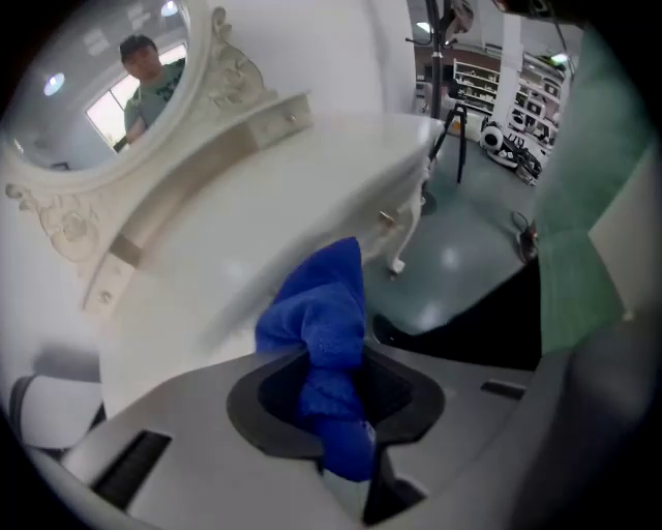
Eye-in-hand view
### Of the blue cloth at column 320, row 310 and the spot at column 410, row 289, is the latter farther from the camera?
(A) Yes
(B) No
A

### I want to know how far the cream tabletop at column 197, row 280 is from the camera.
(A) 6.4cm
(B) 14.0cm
B

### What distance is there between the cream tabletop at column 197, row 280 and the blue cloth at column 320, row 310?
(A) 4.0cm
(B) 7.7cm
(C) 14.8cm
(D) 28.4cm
C

